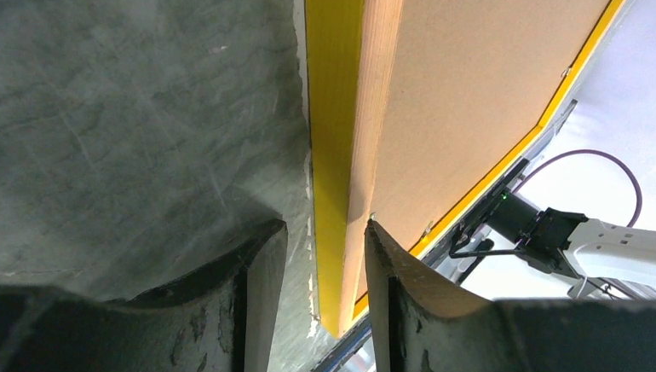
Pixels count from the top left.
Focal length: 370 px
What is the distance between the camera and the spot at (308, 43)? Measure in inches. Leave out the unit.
4.0
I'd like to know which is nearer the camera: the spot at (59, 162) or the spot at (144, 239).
spot at (59, 162)
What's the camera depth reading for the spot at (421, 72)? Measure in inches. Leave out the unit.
5.8
